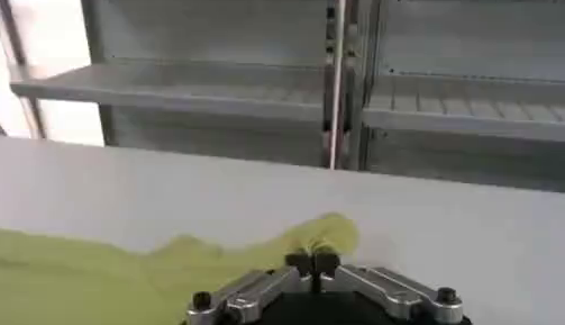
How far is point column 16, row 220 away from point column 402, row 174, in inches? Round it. 44
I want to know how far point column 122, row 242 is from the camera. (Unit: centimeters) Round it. 29
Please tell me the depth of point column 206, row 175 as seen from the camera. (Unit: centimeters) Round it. 39
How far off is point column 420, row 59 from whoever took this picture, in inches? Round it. 43
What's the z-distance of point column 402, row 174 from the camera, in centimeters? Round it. 124
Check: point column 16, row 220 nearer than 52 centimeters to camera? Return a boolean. true
